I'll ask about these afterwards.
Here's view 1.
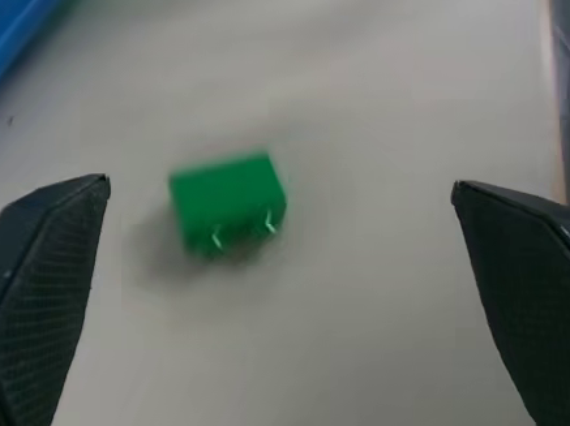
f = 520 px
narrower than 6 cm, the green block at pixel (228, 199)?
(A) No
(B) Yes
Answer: B
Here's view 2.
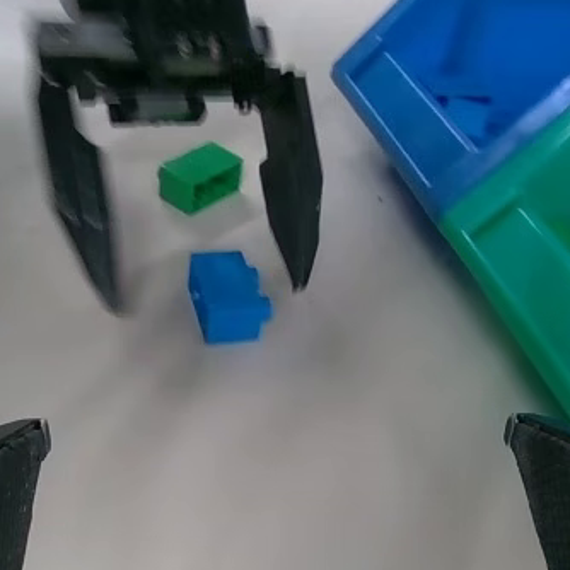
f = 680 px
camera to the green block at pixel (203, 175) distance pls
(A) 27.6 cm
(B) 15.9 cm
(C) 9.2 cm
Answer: A
